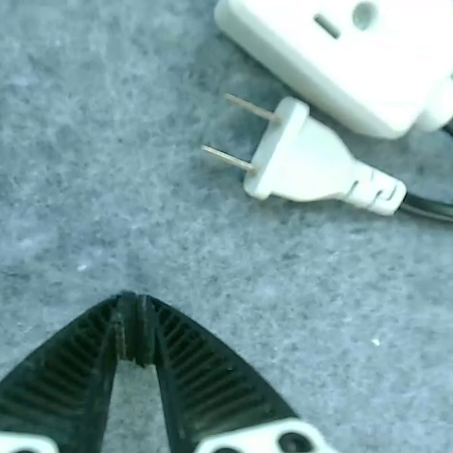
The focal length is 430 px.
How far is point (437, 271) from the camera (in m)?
0.121
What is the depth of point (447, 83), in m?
0.094
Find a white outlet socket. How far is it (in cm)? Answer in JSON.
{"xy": [349, 52], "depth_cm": 8.6}
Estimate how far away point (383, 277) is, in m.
0.121
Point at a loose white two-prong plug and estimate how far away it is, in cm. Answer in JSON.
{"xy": [302, 161], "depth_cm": 10.0}
